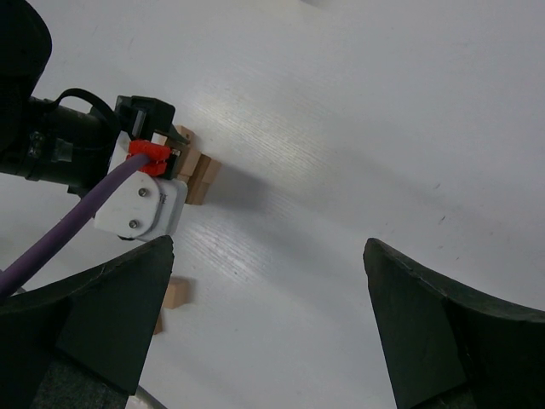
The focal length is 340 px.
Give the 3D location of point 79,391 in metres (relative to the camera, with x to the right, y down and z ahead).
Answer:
(-0.050, 0.047, 0.083)

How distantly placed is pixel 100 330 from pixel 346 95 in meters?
0.361

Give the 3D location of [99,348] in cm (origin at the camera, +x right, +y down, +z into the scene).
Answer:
(-4.9, 4.0, 9.0)

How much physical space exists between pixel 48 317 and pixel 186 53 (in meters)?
0.434

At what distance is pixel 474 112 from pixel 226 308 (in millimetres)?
359

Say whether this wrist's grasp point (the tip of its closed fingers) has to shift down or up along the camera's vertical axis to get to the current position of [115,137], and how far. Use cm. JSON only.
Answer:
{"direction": "up", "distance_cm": 6.5}

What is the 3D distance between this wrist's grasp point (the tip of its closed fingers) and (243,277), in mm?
268

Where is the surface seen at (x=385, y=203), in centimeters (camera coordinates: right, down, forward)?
(11.8, 0.1, 37.3)

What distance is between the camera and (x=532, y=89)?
1.132 feet

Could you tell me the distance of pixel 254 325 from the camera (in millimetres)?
399

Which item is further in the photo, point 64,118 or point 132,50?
point 132,50

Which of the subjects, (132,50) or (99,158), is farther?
(132,50)

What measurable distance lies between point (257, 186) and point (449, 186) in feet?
0.705

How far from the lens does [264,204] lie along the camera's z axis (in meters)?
0.404

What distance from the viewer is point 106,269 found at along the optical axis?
10.3 cm

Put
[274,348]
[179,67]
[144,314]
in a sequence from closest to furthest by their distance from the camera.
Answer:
[144,314]
[274,348]
[179,67]

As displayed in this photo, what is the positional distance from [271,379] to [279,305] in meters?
0.088

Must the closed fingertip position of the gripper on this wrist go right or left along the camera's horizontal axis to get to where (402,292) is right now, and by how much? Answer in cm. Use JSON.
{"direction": "right", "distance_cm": 4.3}

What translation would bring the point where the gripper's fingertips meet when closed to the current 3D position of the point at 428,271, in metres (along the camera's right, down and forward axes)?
(0.052, 0.003, -0.046)

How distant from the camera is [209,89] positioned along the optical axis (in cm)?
42.7

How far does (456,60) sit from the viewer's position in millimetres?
363

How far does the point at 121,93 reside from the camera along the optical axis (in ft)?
1.498

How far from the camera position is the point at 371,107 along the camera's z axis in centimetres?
38.1

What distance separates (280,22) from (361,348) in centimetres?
39.6

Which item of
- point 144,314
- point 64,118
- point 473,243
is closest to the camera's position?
point 144,314

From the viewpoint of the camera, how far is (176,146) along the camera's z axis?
1.107ft

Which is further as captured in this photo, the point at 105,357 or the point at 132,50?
the point at 132,50
